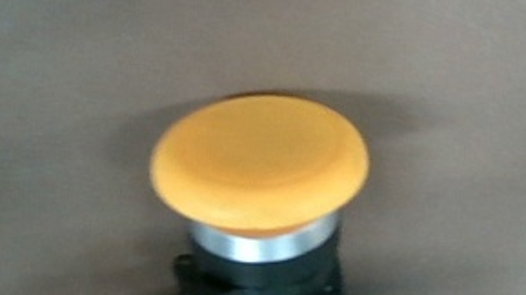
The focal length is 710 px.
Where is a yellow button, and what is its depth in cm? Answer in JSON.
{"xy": [253, 164], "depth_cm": 12.7}
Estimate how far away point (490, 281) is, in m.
0.169
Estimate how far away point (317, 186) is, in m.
0.126
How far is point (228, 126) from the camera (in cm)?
13.5
